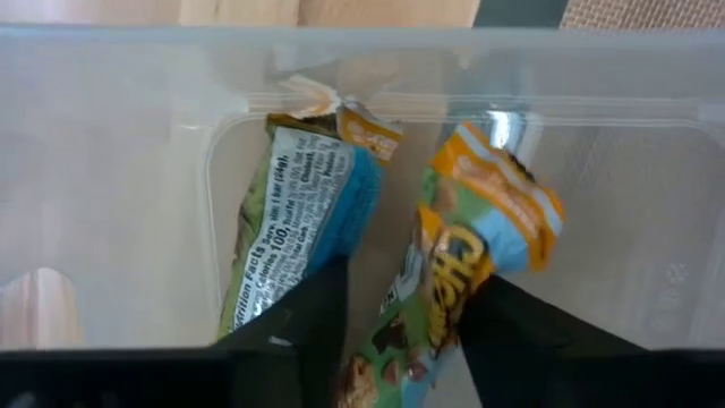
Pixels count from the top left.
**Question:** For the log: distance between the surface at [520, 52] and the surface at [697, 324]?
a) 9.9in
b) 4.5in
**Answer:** b)

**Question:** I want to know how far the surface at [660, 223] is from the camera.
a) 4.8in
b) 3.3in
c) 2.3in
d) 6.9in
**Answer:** a)

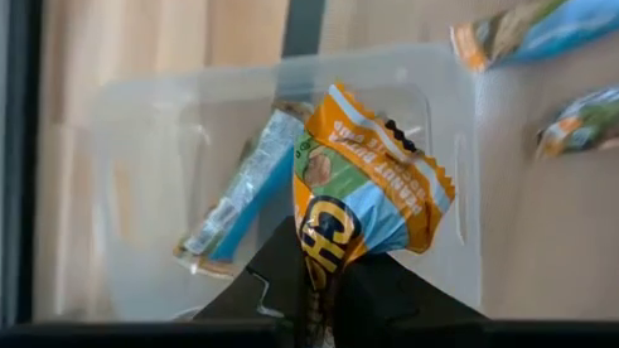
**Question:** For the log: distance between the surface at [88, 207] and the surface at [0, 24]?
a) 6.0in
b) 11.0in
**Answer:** a)

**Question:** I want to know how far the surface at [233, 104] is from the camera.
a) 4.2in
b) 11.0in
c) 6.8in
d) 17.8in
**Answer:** b)

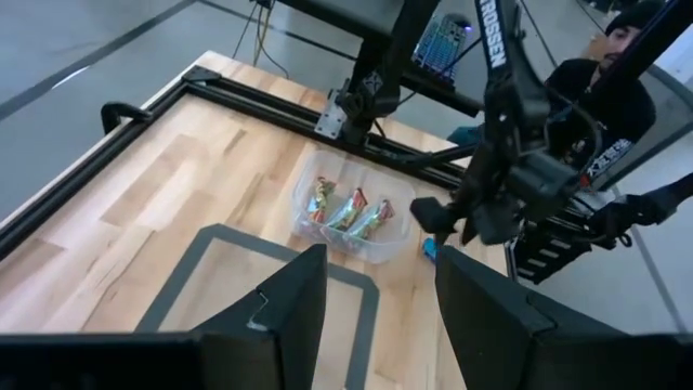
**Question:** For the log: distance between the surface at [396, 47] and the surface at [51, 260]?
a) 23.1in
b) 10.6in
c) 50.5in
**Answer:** a)

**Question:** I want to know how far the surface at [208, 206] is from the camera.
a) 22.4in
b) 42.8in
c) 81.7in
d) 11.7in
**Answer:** a)

